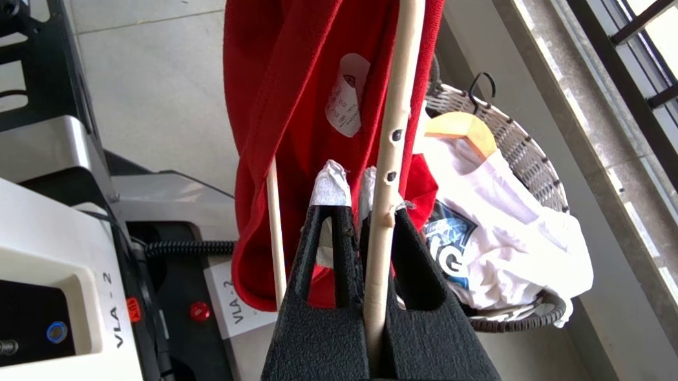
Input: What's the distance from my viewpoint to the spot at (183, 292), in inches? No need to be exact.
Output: 23 inches
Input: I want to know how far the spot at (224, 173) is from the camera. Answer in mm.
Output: 902 millimeters
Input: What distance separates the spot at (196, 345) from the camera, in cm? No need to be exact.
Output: 56 centimeters
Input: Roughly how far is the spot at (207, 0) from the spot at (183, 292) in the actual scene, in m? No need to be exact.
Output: 0.78 meters
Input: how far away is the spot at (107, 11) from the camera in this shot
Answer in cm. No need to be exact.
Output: 98 centimeters
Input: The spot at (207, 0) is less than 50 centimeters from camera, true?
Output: nope
